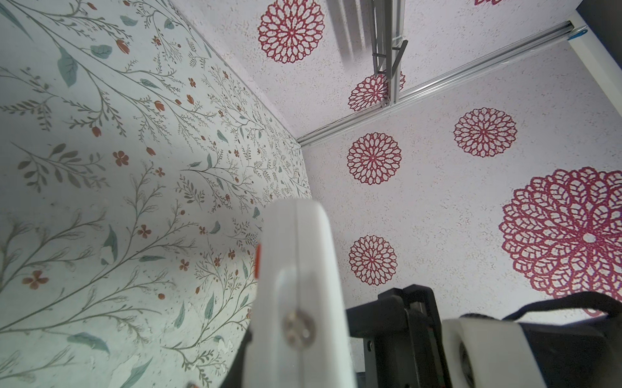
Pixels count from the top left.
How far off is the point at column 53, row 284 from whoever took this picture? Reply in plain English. In camera coordinates, the point at column 53, row 284 has a depth of 6.6 inches.
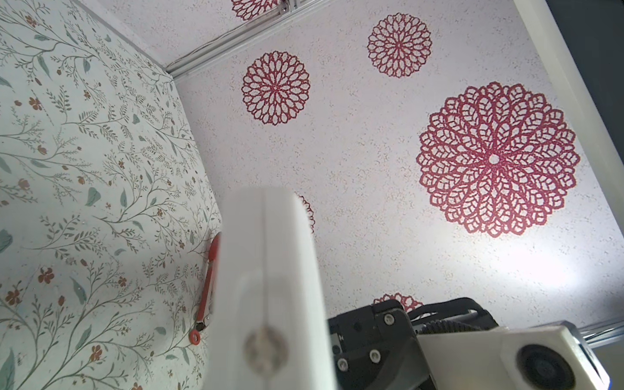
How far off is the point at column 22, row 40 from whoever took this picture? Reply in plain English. In camera coordinates, the point at column 22, row 40 has a depth of 12.6 inches.
